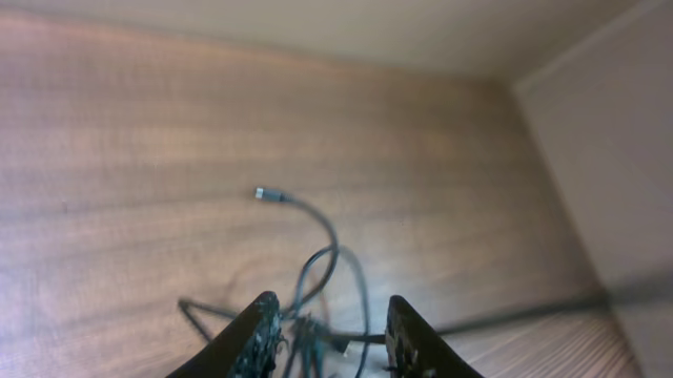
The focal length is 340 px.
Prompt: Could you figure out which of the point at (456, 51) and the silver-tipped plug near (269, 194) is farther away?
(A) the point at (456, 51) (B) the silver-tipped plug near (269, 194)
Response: A

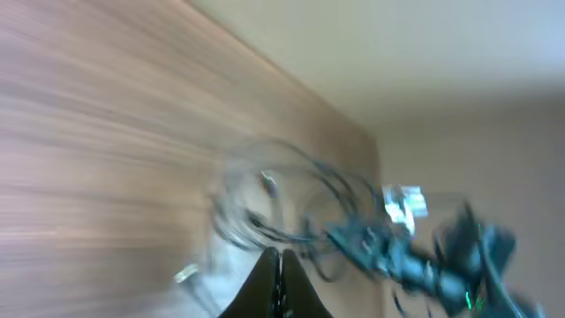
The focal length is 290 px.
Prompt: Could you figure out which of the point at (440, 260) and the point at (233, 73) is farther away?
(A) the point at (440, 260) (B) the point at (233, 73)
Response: B

